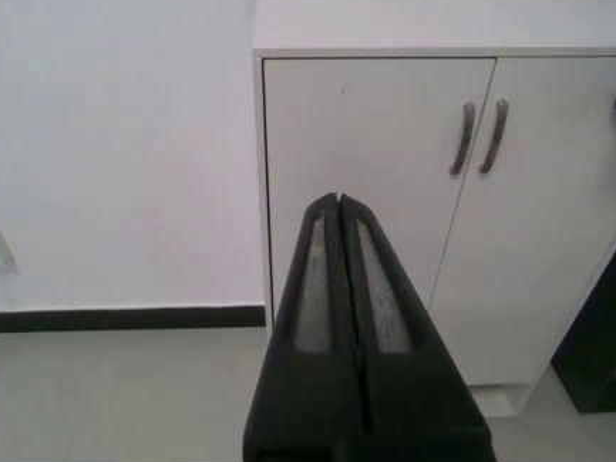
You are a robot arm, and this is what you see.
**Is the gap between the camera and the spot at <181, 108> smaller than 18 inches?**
no

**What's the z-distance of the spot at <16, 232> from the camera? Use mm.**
872 millimetres

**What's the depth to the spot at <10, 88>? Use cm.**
70.3 centimetres

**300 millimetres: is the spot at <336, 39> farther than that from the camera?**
yes

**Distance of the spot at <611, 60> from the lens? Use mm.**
472 millimetres

